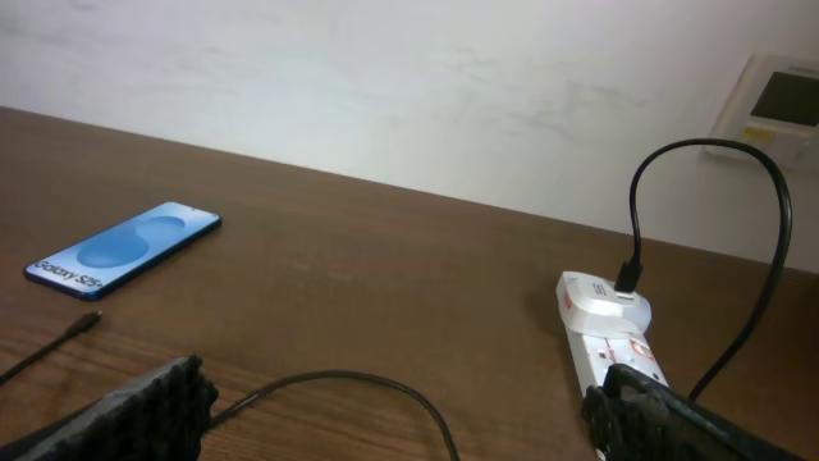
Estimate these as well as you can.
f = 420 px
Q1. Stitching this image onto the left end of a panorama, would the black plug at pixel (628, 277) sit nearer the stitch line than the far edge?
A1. Yes.

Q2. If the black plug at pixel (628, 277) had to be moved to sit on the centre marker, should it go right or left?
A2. Left.

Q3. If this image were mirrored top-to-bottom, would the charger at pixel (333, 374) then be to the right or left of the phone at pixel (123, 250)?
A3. Right.

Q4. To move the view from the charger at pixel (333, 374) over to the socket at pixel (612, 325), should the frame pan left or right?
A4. Right.

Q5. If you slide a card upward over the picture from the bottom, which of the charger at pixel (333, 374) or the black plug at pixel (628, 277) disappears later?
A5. The black plug.

